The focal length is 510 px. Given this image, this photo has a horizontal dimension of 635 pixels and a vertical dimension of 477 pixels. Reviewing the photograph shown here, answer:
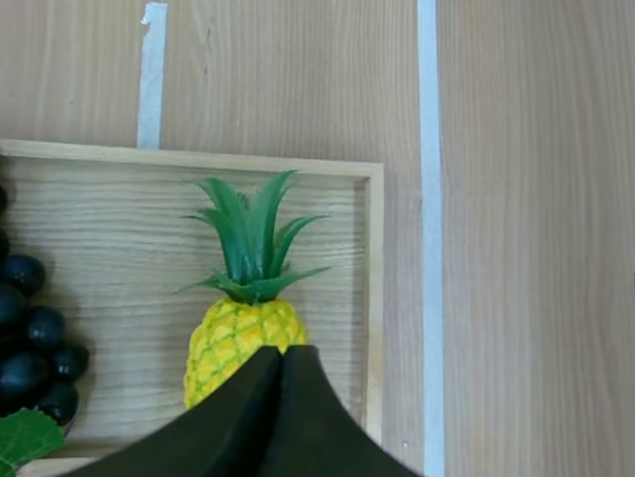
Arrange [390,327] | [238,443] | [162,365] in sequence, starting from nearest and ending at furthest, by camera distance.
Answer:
[238,443] → [162,365] → [390,327]

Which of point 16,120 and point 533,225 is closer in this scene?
point 16,120

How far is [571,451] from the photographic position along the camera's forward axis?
301 mm

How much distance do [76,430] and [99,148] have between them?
145 mm

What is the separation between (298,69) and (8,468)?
0.251m

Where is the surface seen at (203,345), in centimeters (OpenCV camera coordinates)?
(-5.1, 4.8, 22.9)

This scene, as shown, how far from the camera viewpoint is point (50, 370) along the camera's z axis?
24.0 centimetres

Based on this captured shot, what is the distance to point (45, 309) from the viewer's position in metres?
0.246

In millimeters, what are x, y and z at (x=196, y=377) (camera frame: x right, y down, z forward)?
(-53, 61, 227)

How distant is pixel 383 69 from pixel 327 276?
13.2cm

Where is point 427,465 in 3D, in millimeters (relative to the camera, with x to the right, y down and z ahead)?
(64, 132, 292)

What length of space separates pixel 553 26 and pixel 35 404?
0.366 m

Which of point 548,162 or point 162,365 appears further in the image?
point 548,162

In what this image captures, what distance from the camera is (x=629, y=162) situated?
1.054 ft

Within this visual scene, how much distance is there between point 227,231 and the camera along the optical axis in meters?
0.234

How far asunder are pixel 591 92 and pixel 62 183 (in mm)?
328

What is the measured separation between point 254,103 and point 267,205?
8.9cm

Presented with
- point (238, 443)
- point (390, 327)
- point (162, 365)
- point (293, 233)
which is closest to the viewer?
point (238, 443)

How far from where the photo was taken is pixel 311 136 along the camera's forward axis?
30.1cm

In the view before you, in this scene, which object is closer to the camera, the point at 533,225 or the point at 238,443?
the point at 238,443

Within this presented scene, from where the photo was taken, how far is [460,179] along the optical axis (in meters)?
0.308

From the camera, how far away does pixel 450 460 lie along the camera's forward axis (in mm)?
294

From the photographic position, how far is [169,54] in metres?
0.296
